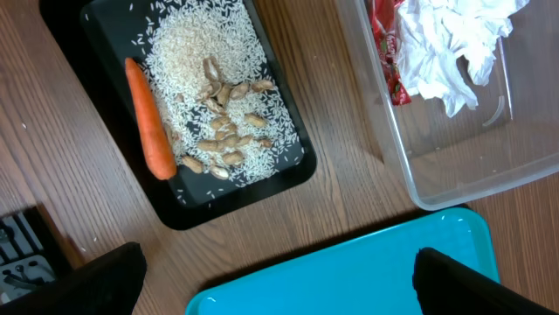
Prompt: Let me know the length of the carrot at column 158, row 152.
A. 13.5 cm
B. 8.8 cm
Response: A

